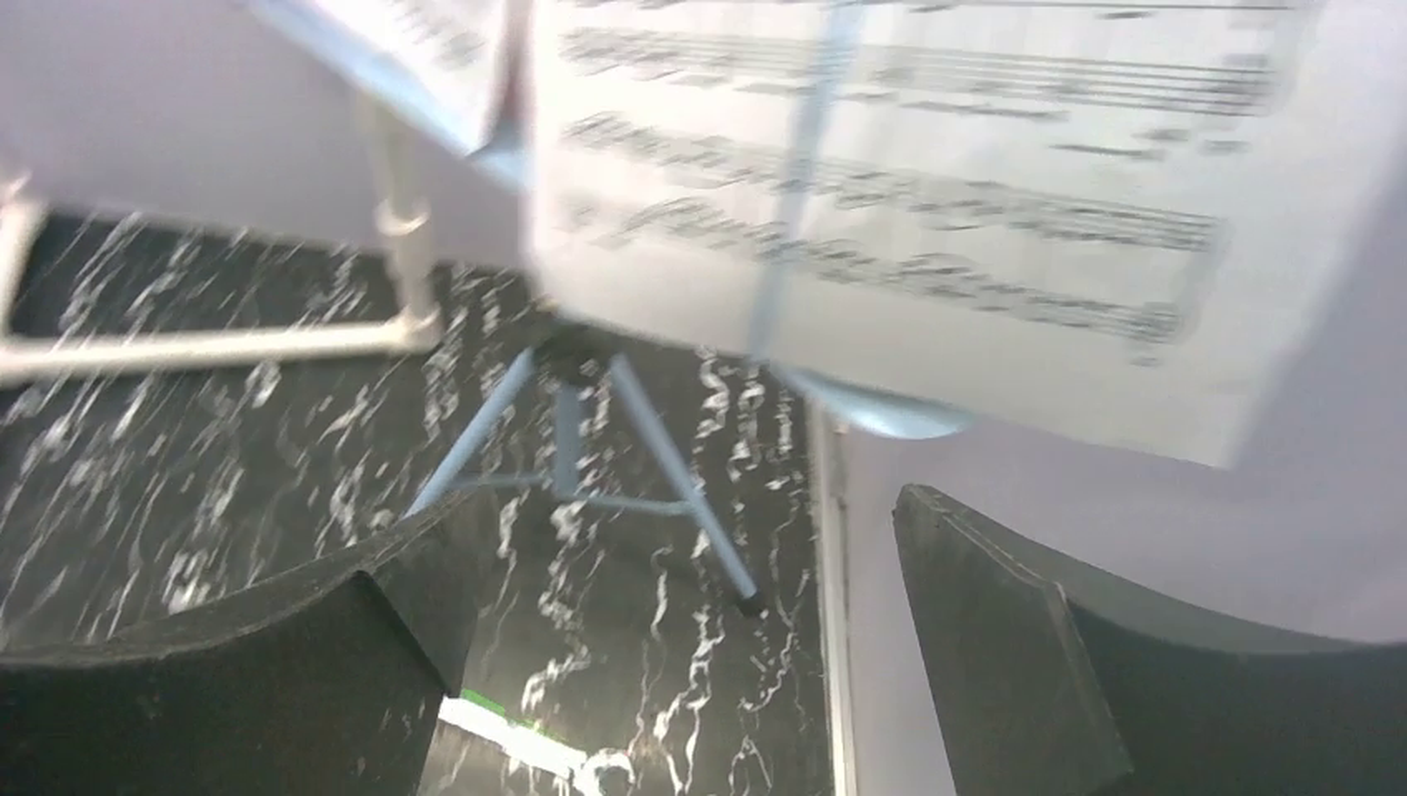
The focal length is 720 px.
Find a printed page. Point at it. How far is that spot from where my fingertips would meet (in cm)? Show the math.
Where the fingertips would meet: pixel (695, 497), depth ≈ 14.9 cm
Printed page: pixel (1105, 165), depth ≈ 13.5 cm
Ahead = object depth - fingertip depth = 13.5 - 14.9 = -1.4 cm
Right of the fingertips ≈ 7.8 cm
Down from the fingertips ≈ -6.5 cm
Straight-line distance = √(ahead² + right² + down²) = √((-1.4)² + 7.8² + (-6.5)²) = 10.2 cm
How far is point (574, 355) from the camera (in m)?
0.432
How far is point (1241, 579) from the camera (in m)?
0.273
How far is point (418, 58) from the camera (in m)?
0.264
